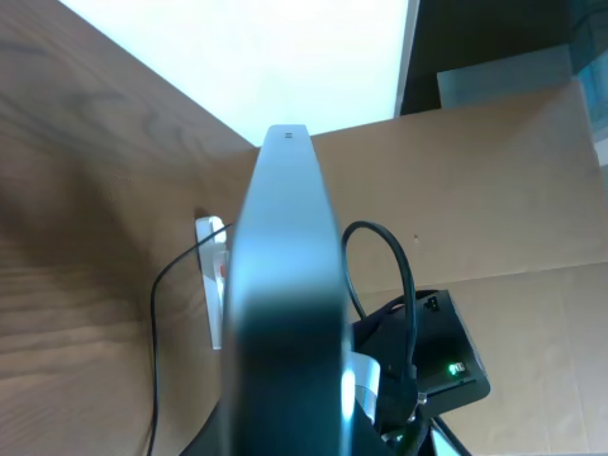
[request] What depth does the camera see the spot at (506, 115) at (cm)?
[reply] Approximately 97.6 centimetres
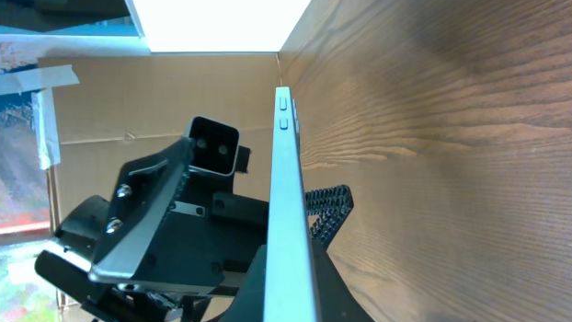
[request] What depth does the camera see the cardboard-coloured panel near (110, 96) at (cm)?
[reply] Approximately 74.4 centimetres
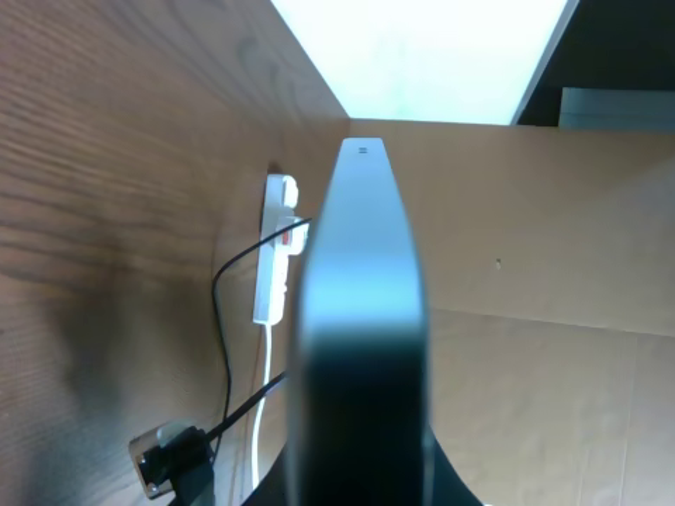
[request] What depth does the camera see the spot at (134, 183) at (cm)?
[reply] Approximately 38.2 centimetres
